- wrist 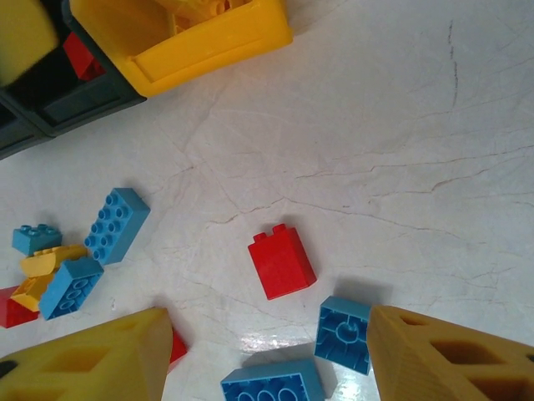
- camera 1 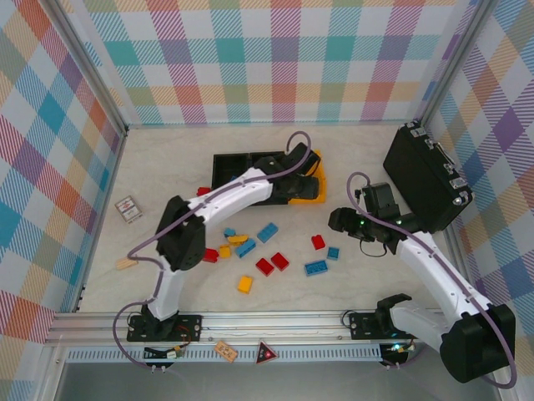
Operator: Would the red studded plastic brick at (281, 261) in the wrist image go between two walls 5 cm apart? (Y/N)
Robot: Y
